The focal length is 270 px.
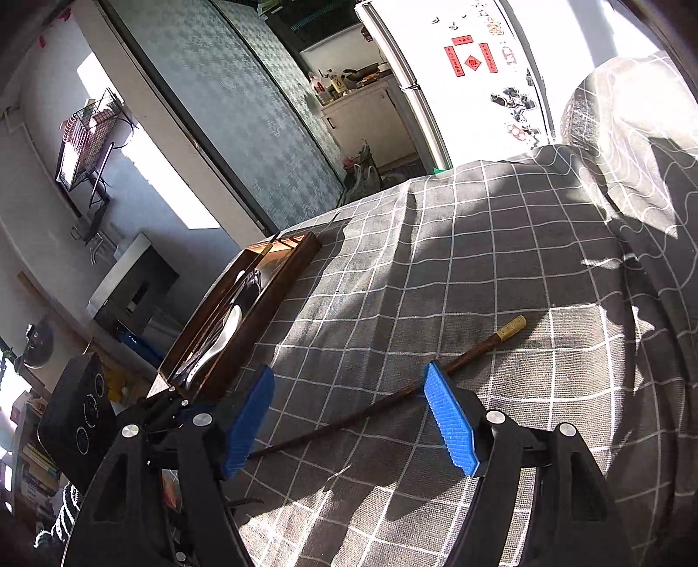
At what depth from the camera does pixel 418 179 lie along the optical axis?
0.343 metres

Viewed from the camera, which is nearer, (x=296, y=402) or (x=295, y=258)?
(x=296, y=402)

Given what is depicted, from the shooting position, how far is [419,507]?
10.8cm

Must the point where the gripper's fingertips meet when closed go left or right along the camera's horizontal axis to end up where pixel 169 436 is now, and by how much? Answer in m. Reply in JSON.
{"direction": "left", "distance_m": 0.064}

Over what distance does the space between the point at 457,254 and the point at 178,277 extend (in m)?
1.102

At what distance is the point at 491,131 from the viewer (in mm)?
599

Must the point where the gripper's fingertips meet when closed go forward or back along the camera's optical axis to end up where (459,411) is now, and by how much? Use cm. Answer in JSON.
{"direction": "back", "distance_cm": 4.9}

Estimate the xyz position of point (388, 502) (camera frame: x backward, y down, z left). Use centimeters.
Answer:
(-11.8, 11.9, -2.3)

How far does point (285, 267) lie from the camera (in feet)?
1.062

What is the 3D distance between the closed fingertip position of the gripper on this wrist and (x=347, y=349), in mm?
89

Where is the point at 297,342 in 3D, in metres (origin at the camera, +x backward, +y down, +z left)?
(-0.254, 0.047, 0.049)

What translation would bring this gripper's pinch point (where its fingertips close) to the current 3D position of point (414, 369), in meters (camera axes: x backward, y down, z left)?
(-0.046, 0.015, -0.044)

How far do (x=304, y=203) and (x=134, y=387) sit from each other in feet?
4.107

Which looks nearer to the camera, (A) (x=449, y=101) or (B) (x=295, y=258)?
(B) (x=295, y=258)

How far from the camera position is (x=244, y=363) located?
276 mm

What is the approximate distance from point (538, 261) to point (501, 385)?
0.357ft

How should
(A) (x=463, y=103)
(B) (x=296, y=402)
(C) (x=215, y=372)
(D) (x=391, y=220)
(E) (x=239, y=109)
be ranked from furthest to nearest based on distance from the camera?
(E) (x=239, y=109), (A) (x=463, y=103), (D) (x=391, y=220), (C) (x=215, y=372), (B) (x=296, y=402)

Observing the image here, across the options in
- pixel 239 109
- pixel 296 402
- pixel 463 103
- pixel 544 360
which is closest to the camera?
pixel 544 360

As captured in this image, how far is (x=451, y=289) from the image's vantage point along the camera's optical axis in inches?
7.96

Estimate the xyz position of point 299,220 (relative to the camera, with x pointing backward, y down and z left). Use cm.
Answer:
(-121.2, -34.4, 22.9)

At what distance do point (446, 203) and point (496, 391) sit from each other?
0.229m

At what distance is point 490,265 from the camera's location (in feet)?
0.650

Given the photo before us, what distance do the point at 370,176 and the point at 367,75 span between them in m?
0.953

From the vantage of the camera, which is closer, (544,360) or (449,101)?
(544,360)

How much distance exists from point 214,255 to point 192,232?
0.118m

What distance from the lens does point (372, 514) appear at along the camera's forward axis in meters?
0.116

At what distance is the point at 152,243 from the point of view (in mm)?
838
